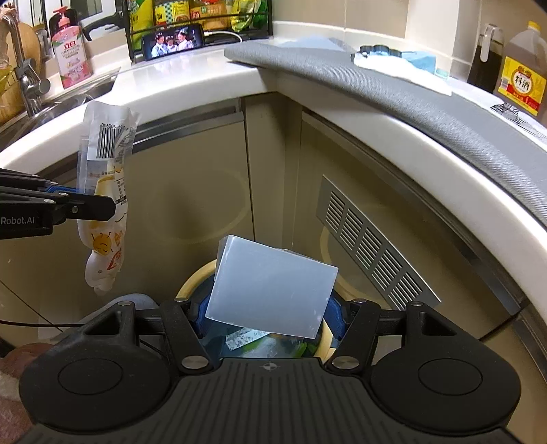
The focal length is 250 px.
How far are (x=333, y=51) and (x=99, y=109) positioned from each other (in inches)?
15.97

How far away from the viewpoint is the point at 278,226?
57.2 centimetres

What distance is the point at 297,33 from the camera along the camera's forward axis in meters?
0.540

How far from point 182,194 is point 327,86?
27.7 centimetres

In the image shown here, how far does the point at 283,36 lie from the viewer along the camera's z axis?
0.593 metres

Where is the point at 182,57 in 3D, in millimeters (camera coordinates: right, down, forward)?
(-199, -377, 449)

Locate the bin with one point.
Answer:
(191, 283)

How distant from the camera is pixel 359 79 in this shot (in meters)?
0.199

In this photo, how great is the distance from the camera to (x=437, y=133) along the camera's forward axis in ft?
0.509

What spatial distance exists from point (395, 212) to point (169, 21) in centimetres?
70.1

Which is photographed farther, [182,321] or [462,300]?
[462,300]

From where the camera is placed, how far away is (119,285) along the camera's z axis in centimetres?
44.6

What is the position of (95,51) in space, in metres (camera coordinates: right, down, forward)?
(-0.574, -0.575, 0.523)

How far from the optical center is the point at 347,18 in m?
0.399

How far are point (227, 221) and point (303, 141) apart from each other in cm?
21.3

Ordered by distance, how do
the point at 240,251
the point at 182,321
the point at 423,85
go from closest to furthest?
the point at 182,321 → the point at 240,251 → the point at 423,85

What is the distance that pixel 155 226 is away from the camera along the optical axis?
40.8 centimetres

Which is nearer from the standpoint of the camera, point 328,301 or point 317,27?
point 328,301
